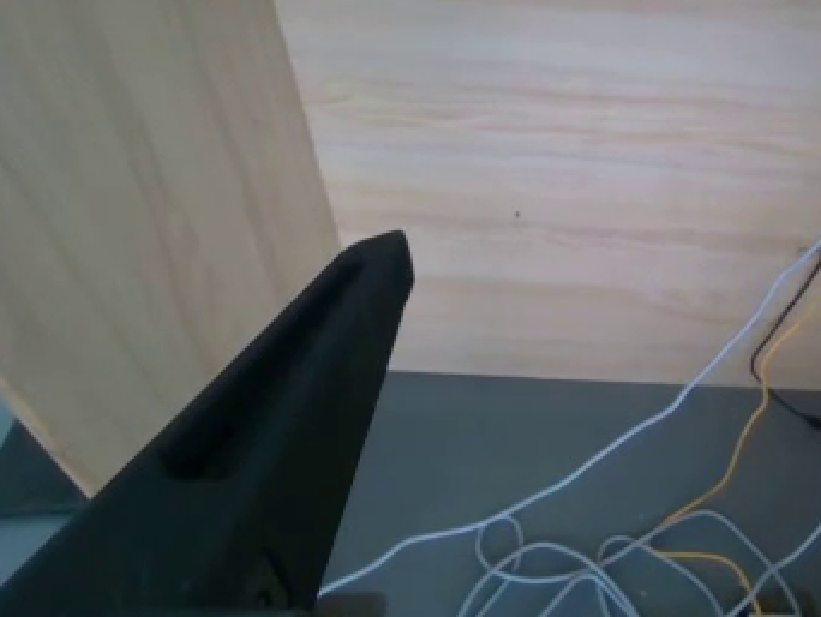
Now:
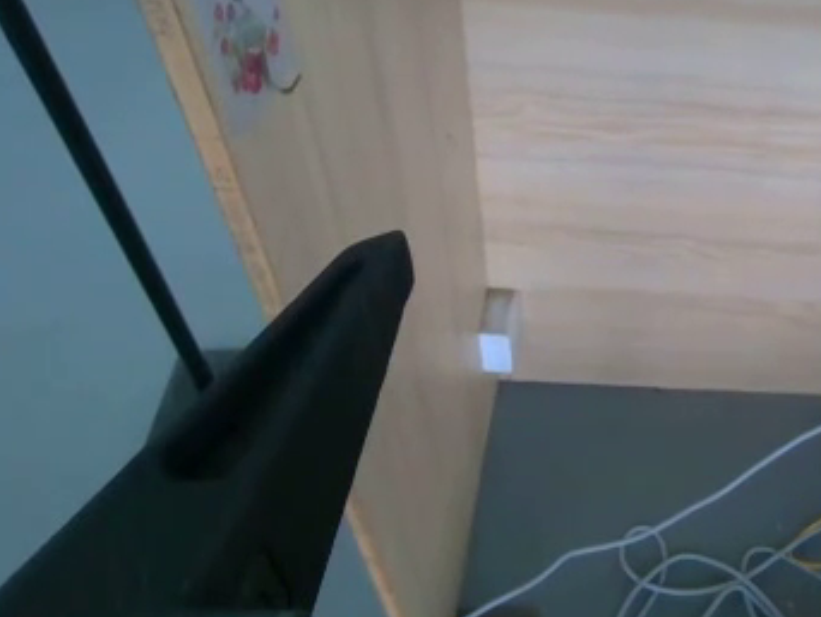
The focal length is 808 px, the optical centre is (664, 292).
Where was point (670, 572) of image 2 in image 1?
[524, 560]
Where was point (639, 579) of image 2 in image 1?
[490, 567]
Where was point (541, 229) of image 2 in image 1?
[391, 214]
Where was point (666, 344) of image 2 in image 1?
[537, 333]
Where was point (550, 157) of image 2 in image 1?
[387, 142]
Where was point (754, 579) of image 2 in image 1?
[607, 568]
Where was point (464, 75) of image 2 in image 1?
[280, 59]
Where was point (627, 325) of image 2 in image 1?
[495, 313]
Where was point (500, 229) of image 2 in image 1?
[351, 214]
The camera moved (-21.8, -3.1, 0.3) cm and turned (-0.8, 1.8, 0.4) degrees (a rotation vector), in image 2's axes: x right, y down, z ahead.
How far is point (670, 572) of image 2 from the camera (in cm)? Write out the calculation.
Match in image 1: (524, 560)
Lens distortion: small
Corrected for the turn = (524, 560) rotated by (0.8, -1.8, -0.4) degrees = (500, 550)
Parallax in x = 500 - 670 = -170 px
Pixels from centre = 500 - 664 = -164 px
Depth = (focal length × move right - pixels from centre × move ahead) / parallax = (808 × (-21.8) - (-164) × 0.3) / (-170) = (-17614.4 - (-49.2)) / (-170) = -17565.2 / (-170) = 103.3 cm
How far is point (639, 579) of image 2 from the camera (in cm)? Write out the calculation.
Match in image 1: (490, 567)
Lens distortion: small
Corrected for the turn = (490, 567) rotated by (0.8, -1.8, -0.4) degrees = (466, 558)
Parallax in x = 466 - 639 = -173 px
Pixels from centre = 466 - 664 = -198 px
Depth = (focal length × move right - pixels from centre × move ahead) / parallax = (808 × (-21.8) - (-198) × 0.3) / (-173) = (-17614.4 - (-59.4)) / (-173) = -17555 / (-173) = 101.5 cm
